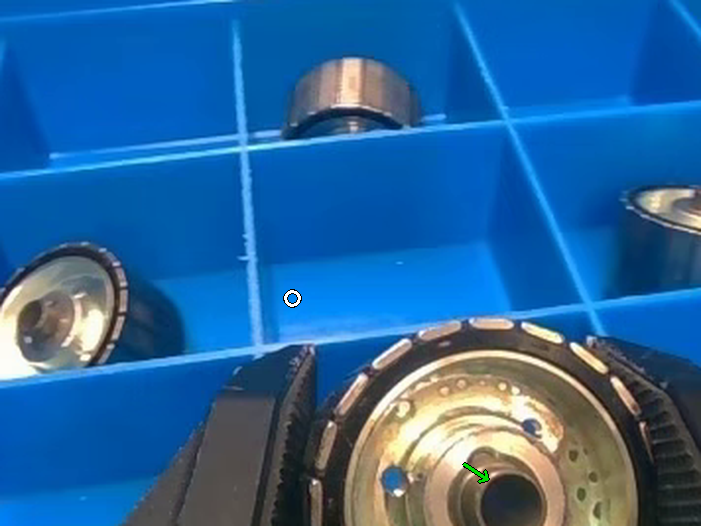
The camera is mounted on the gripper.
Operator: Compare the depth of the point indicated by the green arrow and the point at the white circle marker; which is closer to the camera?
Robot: point indicated by the green arrow
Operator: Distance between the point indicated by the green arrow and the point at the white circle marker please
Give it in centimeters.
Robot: 10
